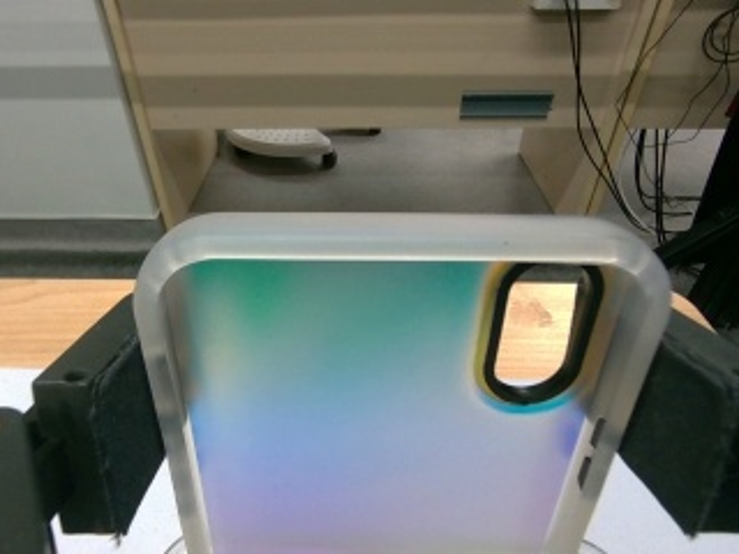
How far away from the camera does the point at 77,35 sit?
3.527 ft

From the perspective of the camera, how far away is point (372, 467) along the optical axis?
3.23 inches

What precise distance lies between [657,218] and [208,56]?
1.254 metres

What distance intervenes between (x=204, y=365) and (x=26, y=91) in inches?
55.54

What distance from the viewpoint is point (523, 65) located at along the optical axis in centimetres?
116.0

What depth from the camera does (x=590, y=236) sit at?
0.064 meters

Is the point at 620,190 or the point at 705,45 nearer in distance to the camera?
the point at 705,45

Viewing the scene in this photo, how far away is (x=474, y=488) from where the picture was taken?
86 mm

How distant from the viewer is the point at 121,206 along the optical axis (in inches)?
53.16

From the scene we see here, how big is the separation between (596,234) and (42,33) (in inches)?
53.90

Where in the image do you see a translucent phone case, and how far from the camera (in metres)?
[359, 416], 0.077 metres

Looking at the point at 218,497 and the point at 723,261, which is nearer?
the point at 218,497

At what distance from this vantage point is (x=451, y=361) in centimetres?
7.4

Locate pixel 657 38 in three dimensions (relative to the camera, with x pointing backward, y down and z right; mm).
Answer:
(-1121, -519, 622)

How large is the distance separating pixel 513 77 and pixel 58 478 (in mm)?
1275

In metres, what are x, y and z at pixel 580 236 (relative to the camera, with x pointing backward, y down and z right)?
(-0.064, -0.005, 0.026)

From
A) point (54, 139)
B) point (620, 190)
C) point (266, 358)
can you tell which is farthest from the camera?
point (620, 190)

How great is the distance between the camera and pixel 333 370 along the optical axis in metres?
0.072
